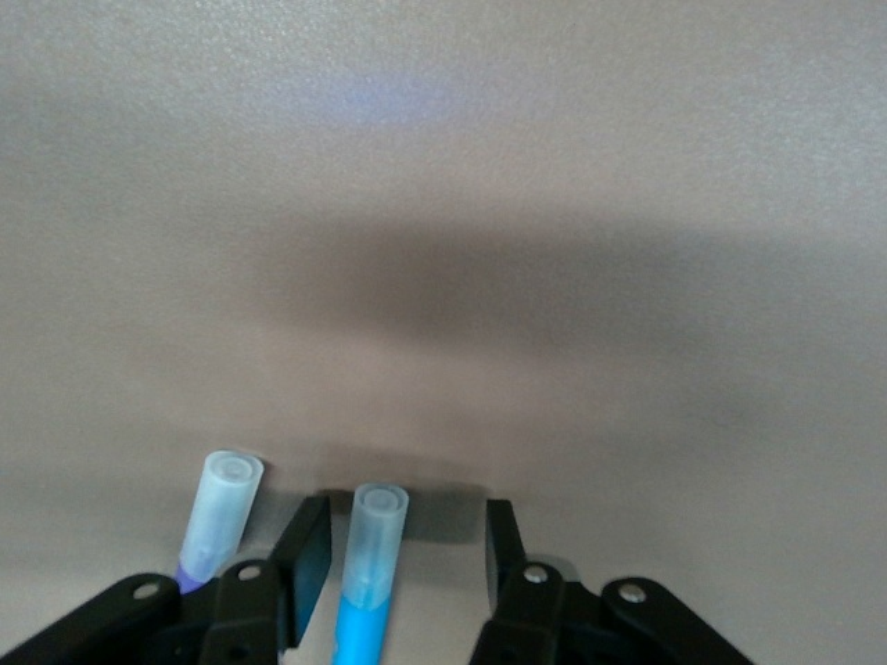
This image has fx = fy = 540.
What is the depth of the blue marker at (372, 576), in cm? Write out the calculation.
True span ≈ 1.5 cm
Edge pixels: (343, 571), (393, 580)
Span in the image = √((393 - 343)² + (580 - 571)²) = 51 px
Distance = focal length · true span / span in the image = 540 · 1.5 / 51 = 15.9 cm
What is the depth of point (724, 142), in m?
0.130
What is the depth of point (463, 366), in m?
0.147
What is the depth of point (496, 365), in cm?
14.7
